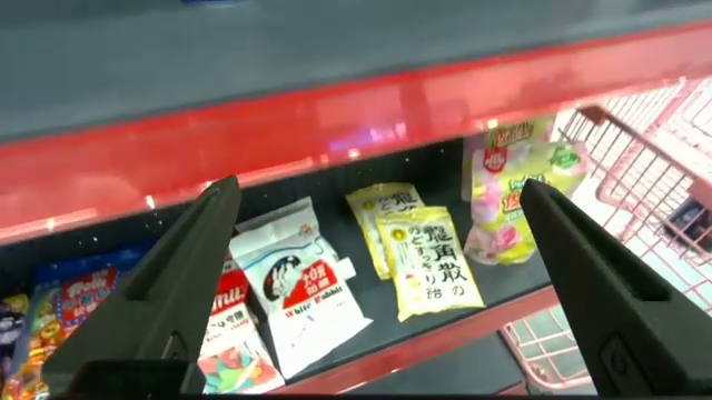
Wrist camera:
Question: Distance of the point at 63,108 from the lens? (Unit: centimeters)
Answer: 17.5

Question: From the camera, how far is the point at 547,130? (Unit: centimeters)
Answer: 63.9

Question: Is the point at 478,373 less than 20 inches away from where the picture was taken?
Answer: no

